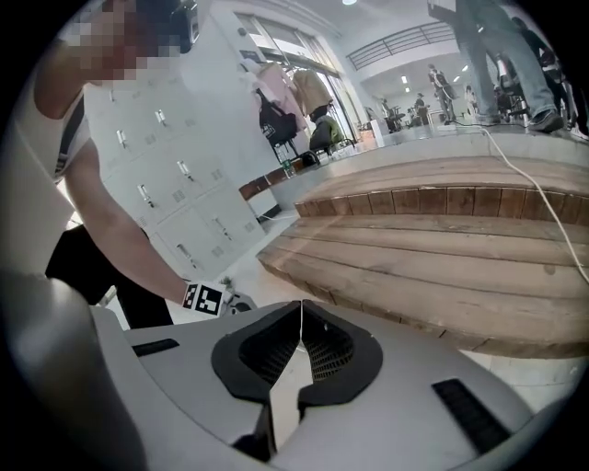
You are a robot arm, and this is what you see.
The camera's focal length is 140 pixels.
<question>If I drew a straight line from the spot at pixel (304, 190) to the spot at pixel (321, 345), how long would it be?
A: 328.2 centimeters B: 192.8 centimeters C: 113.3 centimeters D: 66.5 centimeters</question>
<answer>C</answer>
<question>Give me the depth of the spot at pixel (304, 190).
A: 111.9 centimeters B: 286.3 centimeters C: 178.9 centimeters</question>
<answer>A</answer>
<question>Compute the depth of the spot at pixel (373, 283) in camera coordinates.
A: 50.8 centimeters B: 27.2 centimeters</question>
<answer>B</answer>
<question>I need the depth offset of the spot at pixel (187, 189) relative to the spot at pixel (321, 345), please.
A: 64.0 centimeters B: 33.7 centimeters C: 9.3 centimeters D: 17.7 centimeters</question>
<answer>A</answer>
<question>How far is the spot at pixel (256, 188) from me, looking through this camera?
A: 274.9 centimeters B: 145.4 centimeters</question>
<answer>B</answer>
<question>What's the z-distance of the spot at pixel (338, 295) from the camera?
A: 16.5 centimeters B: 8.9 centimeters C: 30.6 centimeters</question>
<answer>C</answer>
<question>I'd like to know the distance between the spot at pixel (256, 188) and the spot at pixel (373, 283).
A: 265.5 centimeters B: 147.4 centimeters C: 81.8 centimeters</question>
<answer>B</answer>
